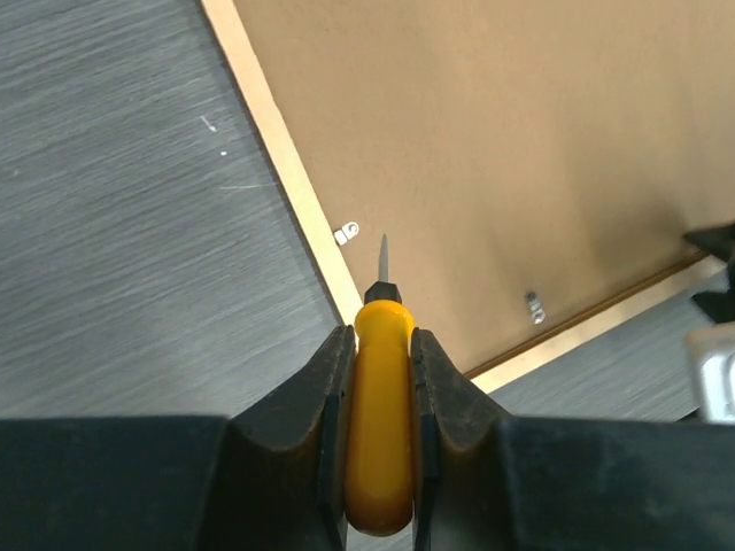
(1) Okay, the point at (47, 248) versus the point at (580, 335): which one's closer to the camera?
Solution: the point at (47, 248)
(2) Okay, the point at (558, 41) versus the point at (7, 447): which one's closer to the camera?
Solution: the point at (7, 447)
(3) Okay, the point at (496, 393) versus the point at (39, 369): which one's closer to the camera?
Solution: the point at (39, 369)
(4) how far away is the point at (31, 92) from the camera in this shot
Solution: 0.260 m
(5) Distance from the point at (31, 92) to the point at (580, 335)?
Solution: 0.357 m
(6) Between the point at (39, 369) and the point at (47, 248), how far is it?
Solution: 0.068 m
